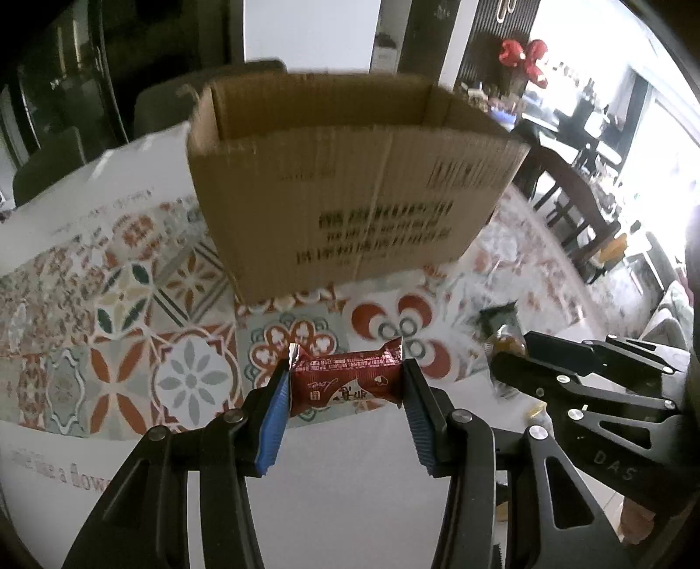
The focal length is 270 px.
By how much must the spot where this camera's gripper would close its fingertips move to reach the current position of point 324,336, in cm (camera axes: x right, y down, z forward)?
(-1.8, -0.3, 8.9)

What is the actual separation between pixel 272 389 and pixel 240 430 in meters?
0.022

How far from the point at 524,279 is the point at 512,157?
180mm

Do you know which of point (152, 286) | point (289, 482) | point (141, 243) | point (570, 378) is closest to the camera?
point (570, 378)

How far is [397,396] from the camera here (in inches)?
4.29

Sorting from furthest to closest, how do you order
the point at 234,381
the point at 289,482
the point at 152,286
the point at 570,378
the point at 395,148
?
the point at 152,286
the point at 234,381
the point at 289,482
the point at 395,148
the point at 570,378

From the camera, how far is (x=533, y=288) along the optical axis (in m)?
0.273

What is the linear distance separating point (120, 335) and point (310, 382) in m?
0.226

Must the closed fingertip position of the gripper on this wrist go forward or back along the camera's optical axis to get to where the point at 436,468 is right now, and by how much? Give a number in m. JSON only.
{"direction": "back", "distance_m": 0.072}

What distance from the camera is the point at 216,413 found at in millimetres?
177

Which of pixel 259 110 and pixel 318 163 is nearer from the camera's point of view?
pixel 318 163

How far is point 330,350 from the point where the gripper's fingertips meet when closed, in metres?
0.085

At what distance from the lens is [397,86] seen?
208mm

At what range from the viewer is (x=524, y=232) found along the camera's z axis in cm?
32.6

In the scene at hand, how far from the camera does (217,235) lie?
0.141 meters

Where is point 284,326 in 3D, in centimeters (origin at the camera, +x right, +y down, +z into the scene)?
(-5.2, 2.4, 22.0)

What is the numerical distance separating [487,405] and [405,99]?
31.2 centimetres

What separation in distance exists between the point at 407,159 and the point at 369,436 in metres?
0.189

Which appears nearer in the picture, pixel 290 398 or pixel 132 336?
pixel 290 398

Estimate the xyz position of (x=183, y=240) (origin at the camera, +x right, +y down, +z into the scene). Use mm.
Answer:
(-181, -63, 254)

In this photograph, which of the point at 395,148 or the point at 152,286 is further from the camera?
the point at 152,286

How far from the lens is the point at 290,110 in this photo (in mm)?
204

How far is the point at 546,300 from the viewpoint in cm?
26.7

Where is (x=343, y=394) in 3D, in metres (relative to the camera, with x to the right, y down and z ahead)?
(-0.001, 0.039, 0.104)

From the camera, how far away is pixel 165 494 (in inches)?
1.61

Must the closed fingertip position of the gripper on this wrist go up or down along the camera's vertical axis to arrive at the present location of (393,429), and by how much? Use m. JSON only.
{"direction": "down", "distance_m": 0.066}

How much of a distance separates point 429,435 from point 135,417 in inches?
9.18
